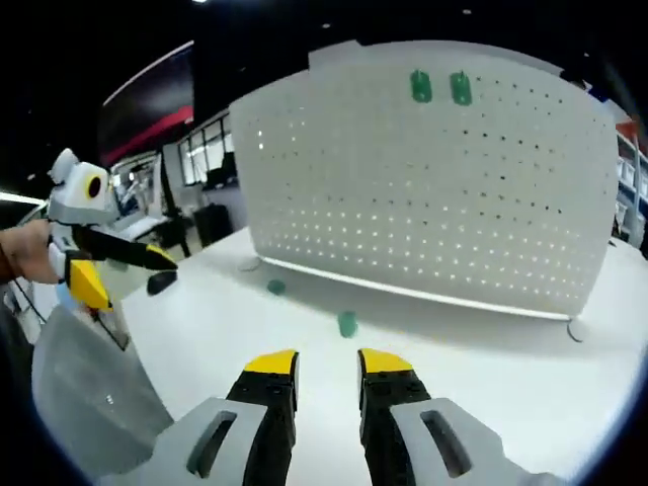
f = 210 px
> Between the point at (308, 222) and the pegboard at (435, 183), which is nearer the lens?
pegboard at (435, 183)
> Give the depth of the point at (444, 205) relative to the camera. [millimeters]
248
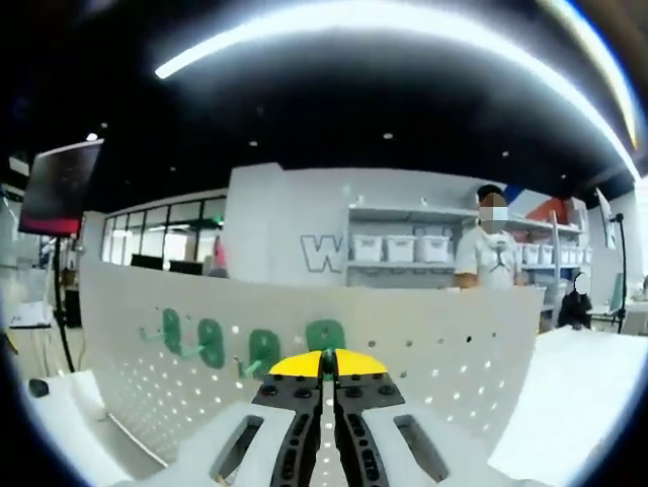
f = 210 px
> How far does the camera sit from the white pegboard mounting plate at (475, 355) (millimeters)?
125
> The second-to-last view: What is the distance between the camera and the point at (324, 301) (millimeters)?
346
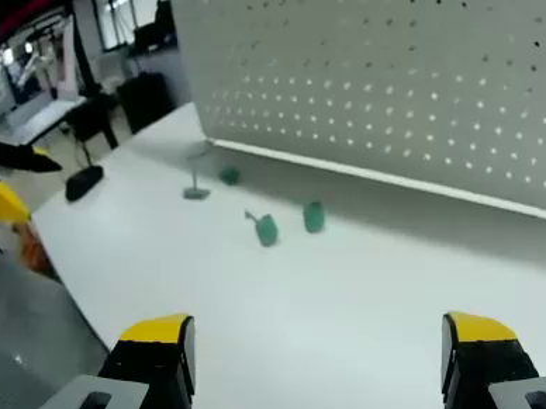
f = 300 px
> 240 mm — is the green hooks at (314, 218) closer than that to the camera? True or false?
False.
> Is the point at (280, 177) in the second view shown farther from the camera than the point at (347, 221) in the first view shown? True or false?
True.
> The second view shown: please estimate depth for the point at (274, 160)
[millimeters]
2740
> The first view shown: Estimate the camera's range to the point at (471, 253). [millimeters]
254
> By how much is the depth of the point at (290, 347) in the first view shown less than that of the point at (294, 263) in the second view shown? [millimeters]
2485
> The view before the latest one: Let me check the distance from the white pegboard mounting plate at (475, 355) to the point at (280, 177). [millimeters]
3042
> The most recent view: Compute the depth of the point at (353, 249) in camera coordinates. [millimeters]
302
